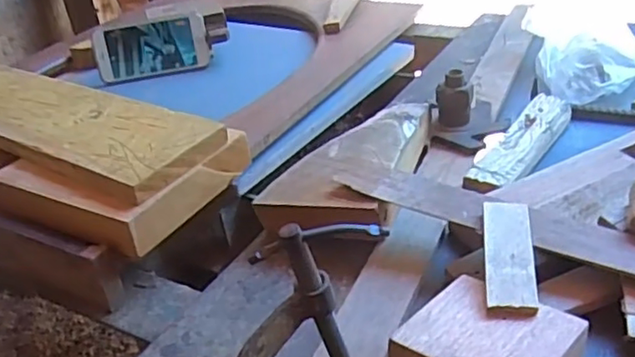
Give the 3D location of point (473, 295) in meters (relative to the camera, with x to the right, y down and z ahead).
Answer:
(0.104, 0.079, 0.417)

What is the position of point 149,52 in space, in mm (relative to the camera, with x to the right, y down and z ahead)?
(-237, -178, 882)

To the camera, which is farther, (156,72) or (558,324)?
(156,72)

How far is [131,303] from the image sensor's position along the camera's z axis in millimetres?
519

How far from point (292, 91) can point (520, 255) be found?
383 mm

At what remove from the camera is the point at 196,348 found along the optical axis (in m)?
0.459

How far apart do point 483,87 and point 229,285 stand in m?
0.405

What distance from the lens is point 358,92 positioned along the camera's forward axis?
783mm

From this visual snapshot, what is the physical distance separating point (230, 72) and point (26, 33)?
0.491 meters

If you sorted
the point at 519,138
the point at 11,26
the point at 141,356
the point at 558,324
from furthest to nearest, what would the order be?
the point at 11,26, the point at 519,138, the point at 141,356, the point at 558,324

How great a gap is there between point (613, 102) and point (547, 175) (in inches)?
7.54

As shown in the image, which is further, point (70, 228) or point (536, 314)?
point (70, 228)

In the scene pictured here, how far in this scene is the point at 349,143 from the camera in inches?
22.61

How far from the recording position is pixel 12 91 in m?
0.686

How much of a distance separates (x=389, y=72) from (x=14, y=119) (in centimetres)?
46.4

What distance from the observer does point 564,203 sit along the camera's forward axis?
1.682 ft

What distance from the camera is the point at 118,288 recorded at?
0.511 m

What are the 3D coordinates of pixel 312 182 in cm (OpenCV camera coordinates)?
(-0.4, 0.3, 53.7)

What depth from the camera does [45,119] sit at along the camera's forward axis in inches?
24.26

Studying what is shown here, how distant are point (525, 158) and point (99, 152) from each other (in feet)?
1.264

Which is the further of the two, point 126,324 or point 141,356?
point 126,324

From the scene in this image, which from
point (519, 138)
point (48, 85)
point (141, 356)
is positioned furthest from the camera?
point (48, 85)

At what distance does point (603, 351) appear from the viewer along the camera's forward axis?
0.410m
